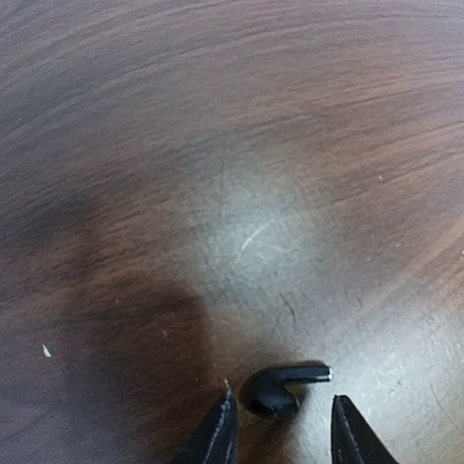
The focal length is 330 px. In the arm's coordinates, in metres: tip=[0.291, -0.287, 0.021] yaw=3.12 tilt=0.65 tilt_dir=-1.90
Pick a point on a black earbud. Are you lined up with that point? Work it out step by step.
Black earbud: at (265, 396)
Going straight down, the gripper lands at: (277, 401)
Error right in the image ≈ -0.005 m
Error up in the image ≈ 0.002 m
Image right, in the arm's axes = (cos(yaw), sin(yaw)) = (cos(3.12), sin(3.12)) = (-1.000, 0.022)
Image up, in the arm's axes = (-sin(yaw), cos(yaw)) = (-0.022, -1.000)
Move = error right × image right + error up × image up = -0.005 × (-1.000, 0.022) + 0.002 × (-0.022, -1.000) = (0.005, -0.002) m
Goal = tip + move = (0.291, -0.287) + (0.005, -0.002) = (0.296, -0.289) m
Distance to move = √(0.005² + (-0.002)²) = 0.005 m
Lined up (within 0.02 m)? 0.005 < 0.02, so yes
